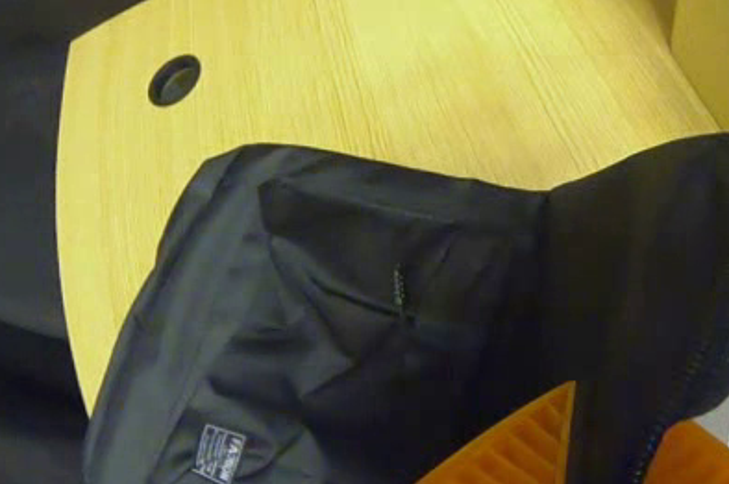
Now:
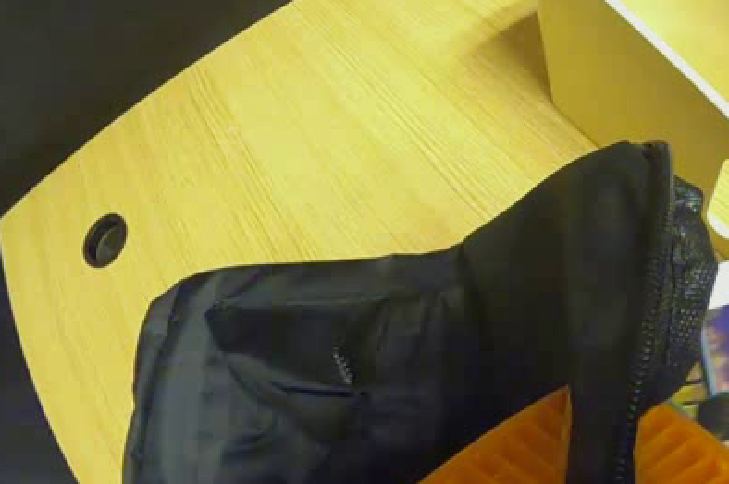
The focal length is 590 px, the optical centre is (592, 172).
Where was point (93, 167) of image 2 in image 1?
[183, 6]
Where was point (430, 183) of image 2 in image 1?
[522, 96]
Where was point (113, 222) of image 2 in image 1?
[188, 64]
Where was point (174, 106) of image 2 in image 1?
out of view
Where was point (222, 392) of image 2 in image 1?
[252, 272]
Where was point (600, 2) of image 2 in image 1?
out of view
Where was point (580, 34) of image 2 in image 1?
out of view
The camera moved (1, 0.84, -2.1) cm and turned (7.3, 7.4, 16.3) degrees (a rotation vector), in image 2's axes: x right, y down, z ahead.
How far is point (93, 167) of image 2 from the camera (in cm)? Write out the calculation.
In image 1: (183, 6)
Lens distortion: too large to triangulate
Depth by eye ≈ 44.9 cm
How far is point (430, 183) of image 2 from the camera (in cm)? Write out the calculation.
In image 1: (522, 96)
Lens distortion: too large to triangulate
Depth by eye ≈ 43.1 cm
